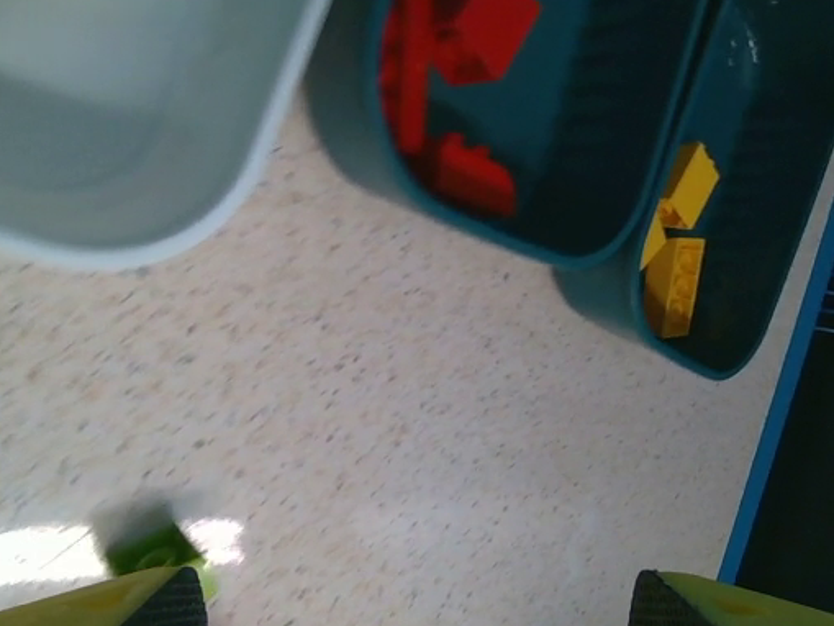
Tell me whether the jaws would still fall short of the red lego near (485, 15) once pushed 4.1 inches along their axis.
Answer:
yep
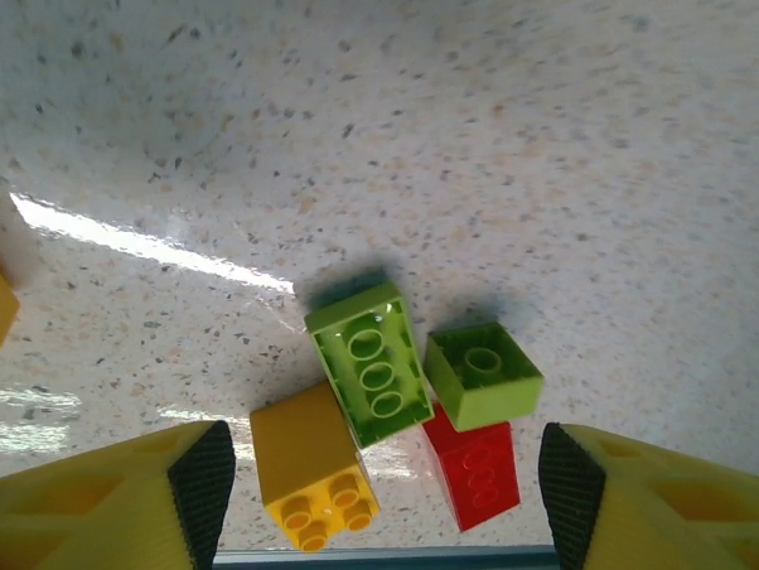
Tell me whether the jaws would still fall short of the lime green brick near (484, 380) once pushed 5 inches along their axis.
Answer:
nope
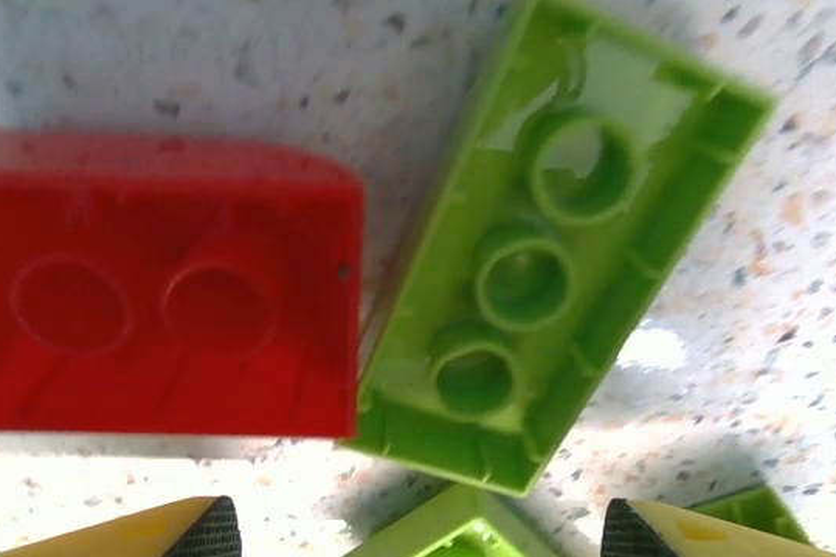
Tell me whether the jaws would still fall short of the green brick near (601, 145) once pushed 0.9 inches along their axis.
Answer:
nope
